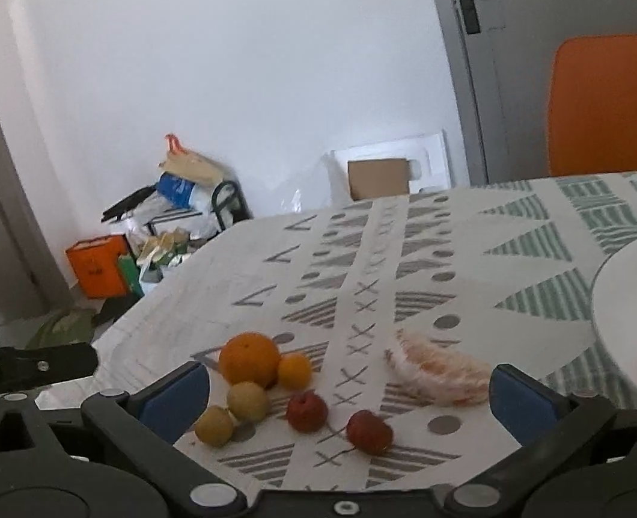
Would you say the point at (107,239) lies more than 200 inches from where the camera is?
no
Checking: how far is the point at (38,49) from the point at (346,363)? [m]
Roughly 2.647 metres in a straight line.
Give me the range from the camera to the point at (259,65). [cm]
Close to 173.5 centimetres.
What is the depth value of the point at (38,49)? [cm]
It's roughly 197.9 centimetres from the lens.
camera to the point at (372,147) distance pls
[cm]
The camera is 174.7 centimetres from the point at (372,147).
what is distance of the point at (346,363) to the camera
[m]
Roughly 0.303 metres from the viewpoint.
